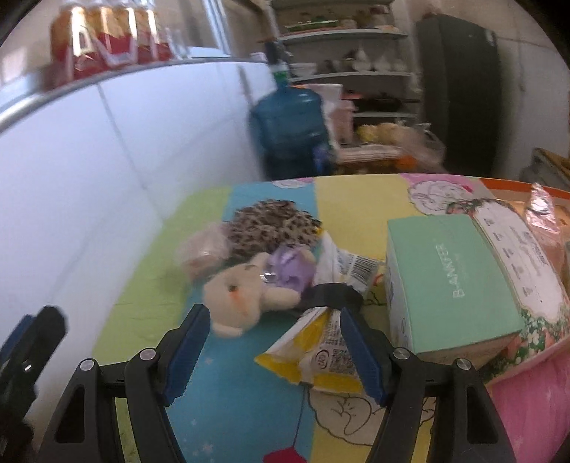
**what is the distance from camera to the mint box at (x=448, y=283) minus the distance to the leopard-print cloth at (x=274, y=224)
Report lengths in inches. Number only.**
-5.7

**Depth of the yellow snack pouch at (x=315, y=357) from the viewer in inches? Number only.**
4.6

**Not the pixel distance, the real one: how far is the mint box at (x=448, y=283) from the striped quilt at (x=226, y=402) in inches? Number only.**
6.1

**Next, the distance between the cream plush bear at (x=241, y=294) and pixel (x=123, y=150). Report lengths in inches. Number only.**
11.1

